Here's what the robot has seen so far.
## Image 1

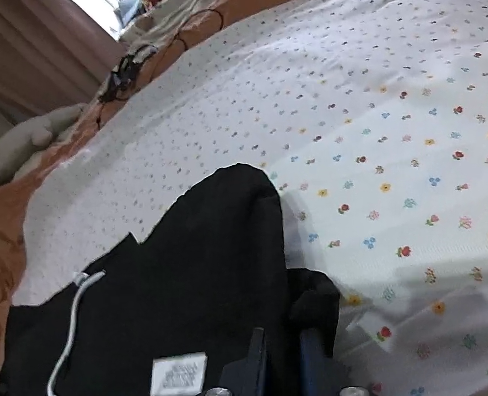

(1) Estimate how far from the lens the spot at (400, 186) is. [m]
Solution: approx. 0.164 m
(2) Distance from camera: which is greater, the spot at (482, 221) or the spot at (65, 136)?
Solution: the spot at (65, 136)
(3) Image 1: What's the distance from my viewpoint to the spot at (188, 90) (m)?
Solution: approx. 0.540 m
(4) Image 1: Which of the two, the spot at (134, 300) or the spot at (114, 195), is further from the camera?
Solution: the spot at (114, 195)
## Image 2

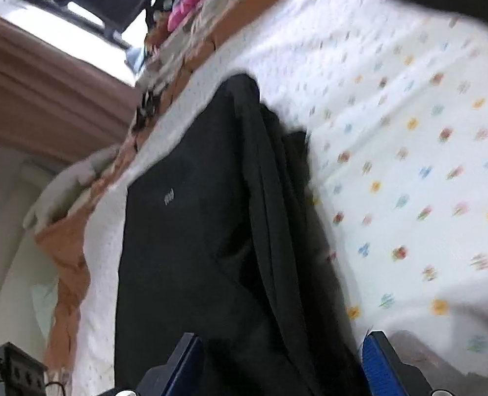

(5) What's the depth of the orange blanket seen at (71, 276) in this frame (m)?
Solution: approx. 1.045 m
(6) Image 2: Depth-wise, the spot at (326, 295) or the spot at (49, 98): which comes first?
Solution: the spot at (326, 295)
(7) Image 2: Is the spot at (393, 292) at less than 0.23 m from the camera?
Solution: yes
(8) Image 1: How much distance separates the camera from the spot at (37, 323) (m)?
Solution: approx. 0.287 m
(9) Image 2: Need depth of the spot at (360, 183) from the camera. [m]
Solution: approx. 0.173 m
